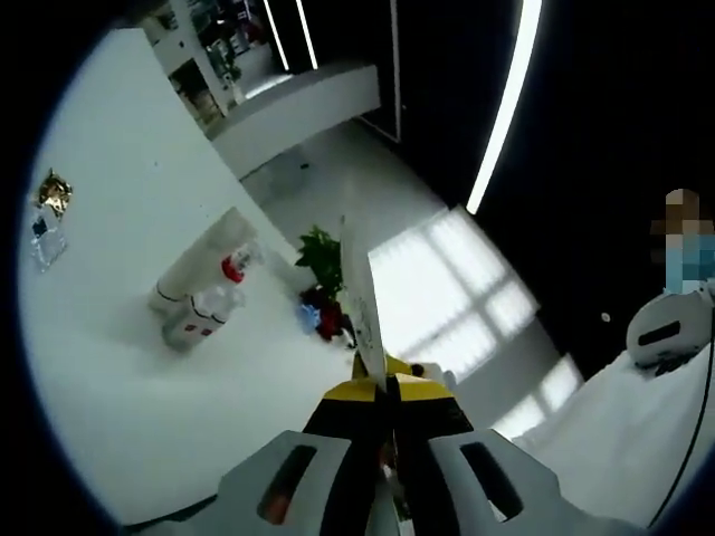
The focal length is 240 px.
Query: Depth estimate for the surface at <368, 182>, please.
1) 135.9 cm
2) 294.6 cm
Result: 2)
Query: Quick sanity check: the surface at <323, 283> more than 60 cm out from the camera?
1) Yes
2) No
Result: 1)
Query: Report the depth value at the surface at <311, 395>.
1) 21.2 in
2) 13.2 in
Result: 1)
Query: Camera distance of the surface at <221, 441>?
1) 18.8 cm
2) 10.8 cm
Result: 1)
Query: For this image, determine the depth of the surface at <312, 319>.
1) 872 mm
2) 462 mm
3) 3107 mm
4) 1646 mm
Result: 1)
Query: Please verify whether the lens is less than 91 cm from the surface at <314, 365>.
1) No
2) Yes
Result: 2)
